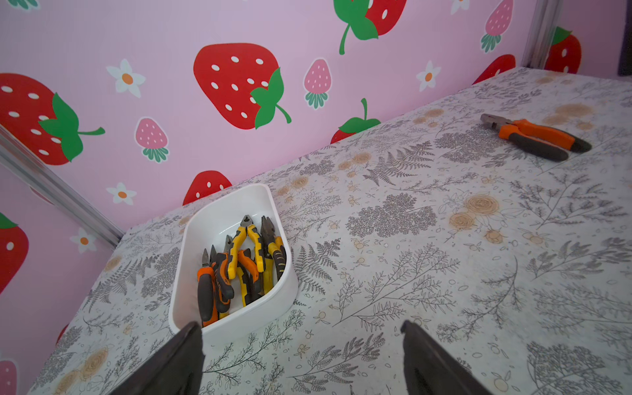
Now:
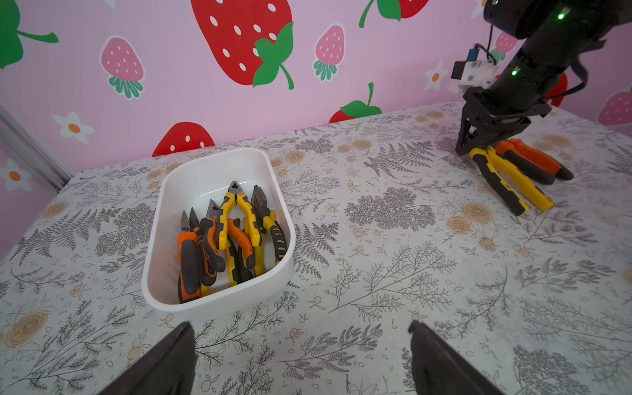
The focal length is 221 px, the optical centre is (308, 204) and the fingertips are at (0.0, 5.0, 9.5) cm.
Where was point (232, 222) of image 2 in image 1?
[243, 252]
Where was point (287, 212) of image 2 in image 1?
[286, 236]
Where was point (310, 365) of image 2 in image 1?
[316, 379]
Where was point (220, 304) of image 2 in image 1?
[231, 327]
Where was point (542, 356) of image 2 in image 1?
[561, 351]
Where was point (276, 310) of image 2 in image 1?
[285, 329]
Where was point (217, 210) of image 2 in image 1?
[230, 244]
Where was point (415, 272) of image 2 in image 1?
[417, 276]
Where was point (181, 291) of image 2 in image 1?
[201, 319]
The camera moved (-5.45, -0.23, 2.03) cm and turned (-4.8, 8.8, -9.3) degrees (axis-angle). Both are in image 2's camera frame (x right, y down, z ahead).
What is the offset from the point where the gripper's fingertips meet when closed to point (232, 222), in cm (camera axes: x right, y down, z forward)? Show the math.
In image 1: (243, 252)
Lens distortion: small
With the camera's turn undone = (243, 252) rotated by (4.8, -8.8, 9.3) degrees = (199, 221)
Disparity in x = 199 − 232 = -33 px
Pixels from centre = 199 − 308 = -109 px
Depth = (focal length × move right − pixels from centre × move ahead) ÷ disparity = (221 × (-5.45) − (-109) × 2.03) ÷ (-33) = (-1204.45 − (-221.27)) ÷ (-33) = -983.18 ÷ (-33) = 29.8 cm
Right of the camera ≈ -10.1 cm
Down from the camera ≈ 2.2 cm
From the fingertips = (right, down, depth) − fingertips = (-10.1, 2.2, 29.8) − (0.0, 5.0, 9.5) = (-10.1, -2.8, 20.3) cm
Between the fingers? no
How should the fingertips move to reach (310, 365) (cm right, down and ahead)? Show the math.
In image 1: (316, 379)
Lens distortion: small
With the camera's turn undone = (316, 379) rotated by (4.8, -8.8, 9.3) degrees = (257, 349)
Disparity in x = 257 − 310 = -53 px
Pixels from centre = 257 − 308 = -51 px
Depth = (focal length × move right − pixels from centre × move ahead) ÷ disparity = (221 × (-5.45) − (-51) × 2.03) ÷ (-53) = (-1204.45 − (-103.53)) ÷ (-53) = -1100.92 ÷ (-53) = 20.8 cm
Right of the camera ≈ 0.2 cm
Down from the camera ≈ 14.1 cm
From the fingertips = (right, down, depth) − fingertips = (0.2, 14.1, 20.8) − (0.0, 5.0, 9.5) = (0.2, 9.1, 11.3) cm
Between the fingers? no
